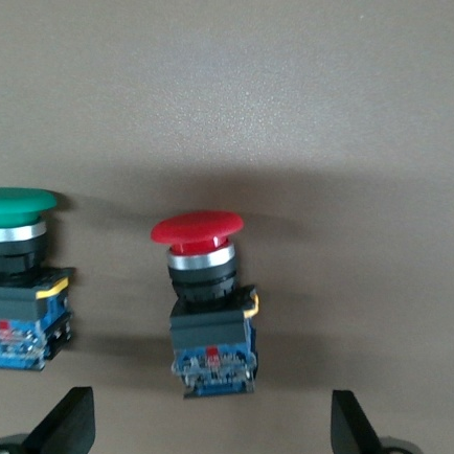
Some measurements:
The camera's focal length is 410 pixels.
Operator: How much space is there between your fingertips and the red button seen at 207,303?
[a] 21 mm
[b] 72 mm
[c] 39 mm
Robot: [c] 39 mm
